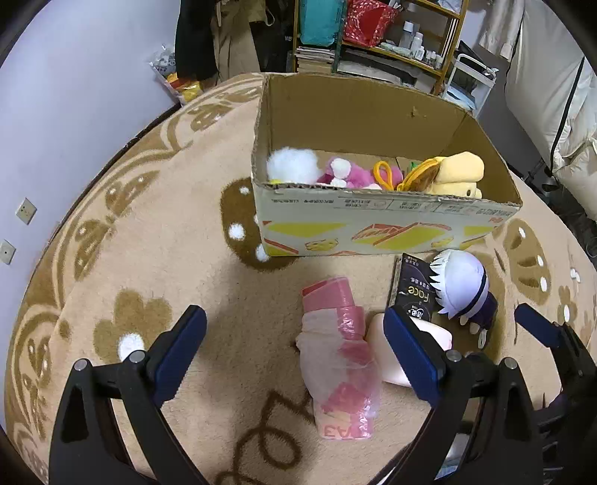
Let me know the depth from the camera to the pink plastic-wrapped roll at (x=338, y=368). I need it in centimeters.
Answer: 14.9
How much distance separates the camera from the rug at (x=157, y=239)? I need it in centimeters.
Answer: 21.7
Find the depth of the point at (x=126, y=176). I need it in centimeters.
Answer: 27.5
